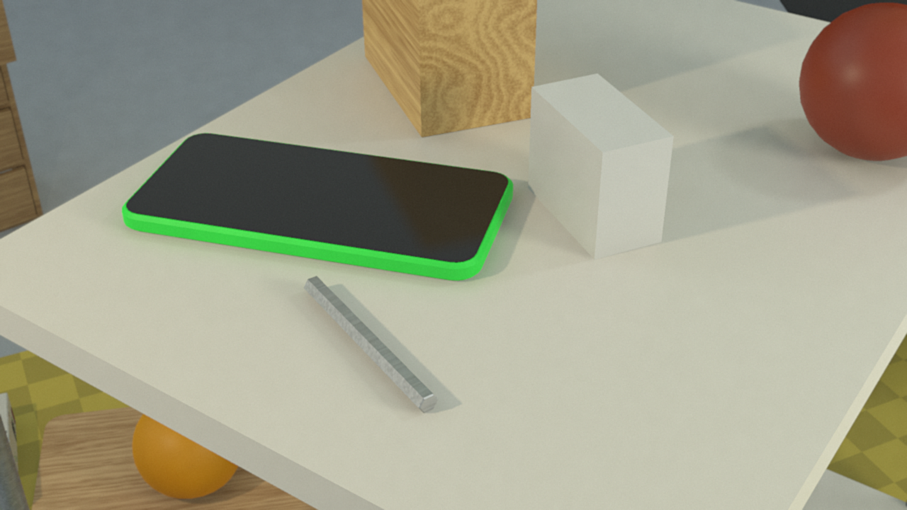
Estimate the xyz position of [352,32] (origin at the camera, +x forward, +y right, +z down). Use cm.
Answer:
(299.1, -25.9, -56.9)

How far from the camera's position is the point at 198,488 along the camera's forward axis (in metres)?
0.75

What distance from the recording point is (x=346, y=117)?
54.2 centimetres

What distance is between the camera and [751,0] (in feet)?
10.34

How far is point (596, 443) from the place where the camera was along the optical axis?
0.36m

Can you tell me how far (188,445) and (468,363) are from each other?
39.5 cm

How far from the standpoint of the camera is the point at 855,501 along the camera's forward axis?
754 millimetres

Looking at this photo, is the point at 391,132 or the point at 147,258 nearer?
the point at 147,258

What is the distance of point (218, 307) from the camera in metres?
0.42

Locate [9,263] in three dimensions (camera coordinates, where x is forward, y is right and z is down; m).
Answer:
(0.447, -0.170, 0.003)

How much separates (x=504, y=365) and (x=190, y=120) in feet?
7.60

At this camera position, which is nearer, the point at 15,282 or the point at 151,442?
the point at 15,282

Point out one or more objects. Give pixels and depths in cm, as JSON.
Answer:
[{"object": "block", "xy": [599, 164], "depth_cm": 42.5}]

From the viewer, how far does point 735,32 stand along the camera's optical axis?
2.028ft

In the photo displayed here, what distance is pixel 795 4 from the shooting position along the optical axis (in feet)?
2.39

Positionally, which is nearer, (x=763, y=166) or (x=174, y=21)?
(x=763, y=166)

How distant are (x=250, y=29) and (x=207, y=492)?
7.858 feet

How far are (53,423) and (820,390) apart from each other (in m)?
0.62
